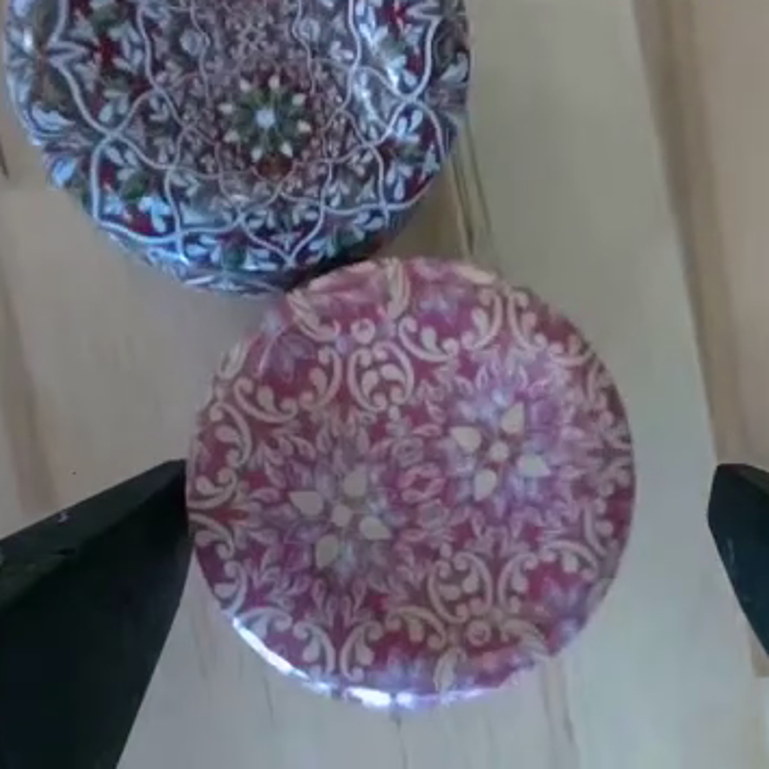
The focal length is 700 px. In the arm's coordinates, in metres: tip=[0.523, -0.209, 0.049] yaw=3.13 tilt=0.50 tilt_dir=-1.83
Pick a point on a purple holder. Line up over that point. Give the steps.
Purple holder: pixel (412, 484)
Where the gripper would land: (457, 507)
Offset right in the image ≈ -0.009 m
Offset up in the image ≈ 0.004 m
Image right, in the arm's axes = (cos(yaw), sin(yaw)) = (cos(3.13), sin(3.13)) = (-1.000, 0.012)
Image up, in the arm's axes = (-sin(yaw), cos(yaw)) = (-0.012, -1.000)
Move = offset right · image right + offset up · image up = -0.009 · (-1.000, 0.012) + 0.004 · (-0.012, -1.000) = (0.009, -0.004) m
New position = tip + move = (0.523, -0.209) + (0.009, -0.004) = (0.532, -0.213) m
Distance to move = √(0.009² + (-0.004)²) = 0.010 m
Lined up to begin with (within 0.02 m)? 0.010 < 0.02, so yes
